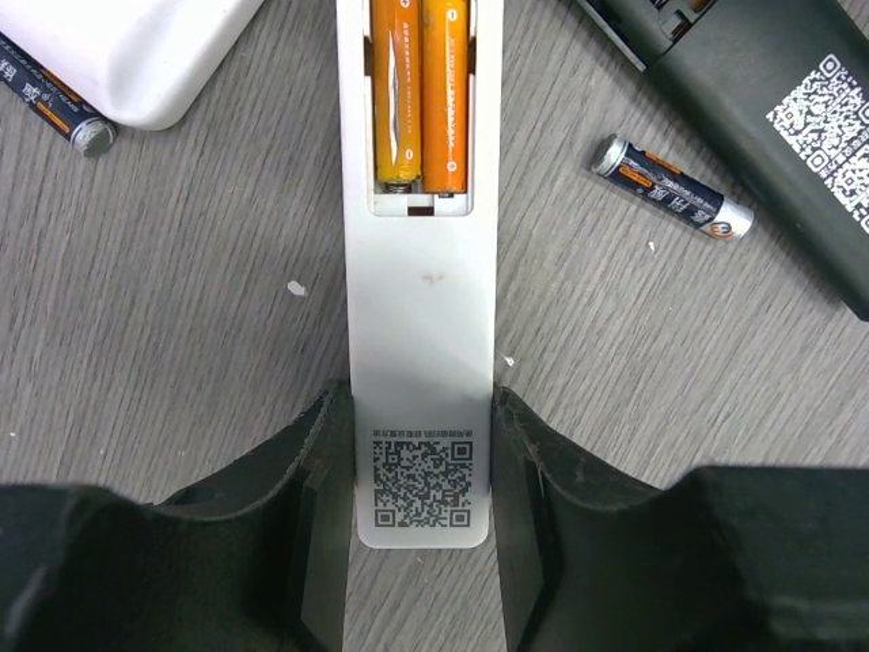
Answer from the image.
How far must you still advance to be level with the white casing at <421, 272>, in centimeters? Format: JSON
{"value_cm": 0.7}

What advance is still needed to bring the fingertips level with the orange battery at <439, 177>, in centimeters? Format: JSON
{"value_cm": 2.0}

